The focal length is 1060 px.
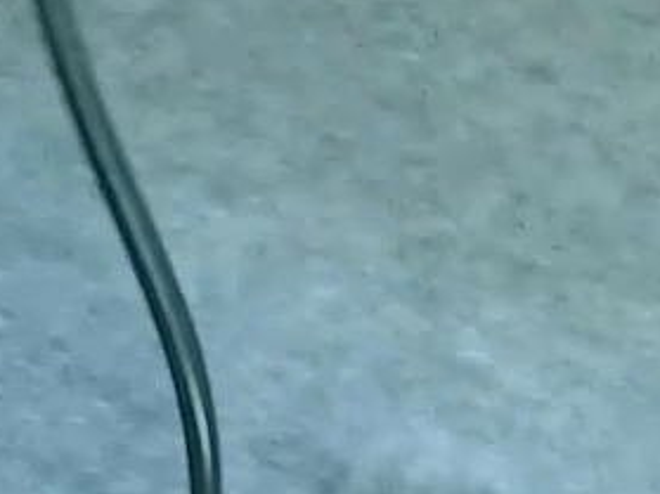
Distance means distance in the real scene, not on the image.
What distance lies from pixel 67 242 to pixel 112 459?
0.068 meters

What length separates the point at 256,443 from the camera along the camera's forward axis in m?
0.258

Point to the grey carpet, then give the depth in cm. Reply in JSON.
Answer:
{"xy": [628, 273], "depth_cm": 28.0}

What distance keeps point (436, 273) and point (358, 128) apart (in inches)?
2.09

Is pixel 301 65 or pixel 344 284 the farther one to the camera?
pixel 301 65

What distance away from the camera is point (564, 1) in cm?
33.4

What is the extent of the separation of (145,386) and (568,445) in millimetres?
106

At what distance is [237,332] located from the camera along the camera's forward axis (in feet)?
0.905

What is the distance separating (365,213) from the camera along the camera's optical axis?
29.4 cm

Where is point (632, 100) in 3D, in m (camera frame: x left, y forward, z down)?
(-0.085, 0.312, -0.040)

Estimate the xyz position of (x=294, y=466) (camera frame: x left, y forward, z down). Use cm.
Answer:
(0.8, 25.5, 5.3)

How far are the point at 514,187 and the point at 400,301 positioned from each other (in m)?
0.047

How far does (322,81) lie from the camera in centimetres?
32.2

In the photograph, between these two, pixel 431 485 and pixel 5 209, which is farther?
pixel 5 209

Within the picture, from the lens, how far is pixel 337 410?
26.2 centimetres

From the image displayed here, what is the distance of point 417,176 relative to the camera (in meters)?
0.301

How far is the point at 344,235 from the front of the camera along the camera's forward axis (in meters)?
0.291

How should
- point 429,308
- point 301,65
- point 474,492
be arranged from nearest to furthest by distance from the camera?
point 474,492 < point 429,308 < point 301,65
